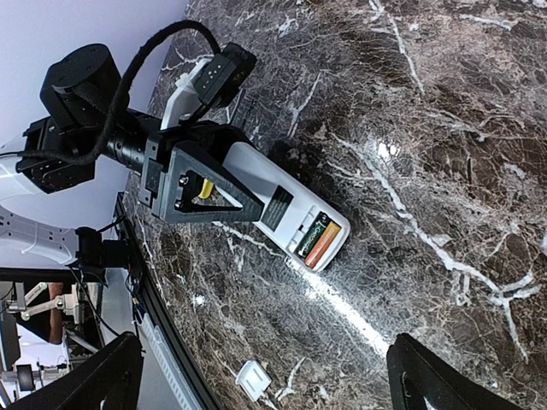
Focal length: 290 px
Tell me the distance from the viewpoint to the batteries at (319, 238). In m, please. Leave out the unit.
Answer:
0.229
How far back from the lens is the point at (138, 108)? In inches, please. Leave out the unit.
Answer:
24.5
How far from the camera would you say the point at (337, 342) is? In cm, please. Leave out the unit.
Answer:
22.1
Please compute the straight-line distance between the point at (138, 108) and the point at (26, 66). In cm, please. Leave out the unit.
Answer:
29.5
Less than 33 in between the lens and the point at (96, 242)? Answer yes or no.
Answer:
yes
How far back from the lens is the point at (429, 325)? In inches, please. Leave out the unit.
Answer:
6.6
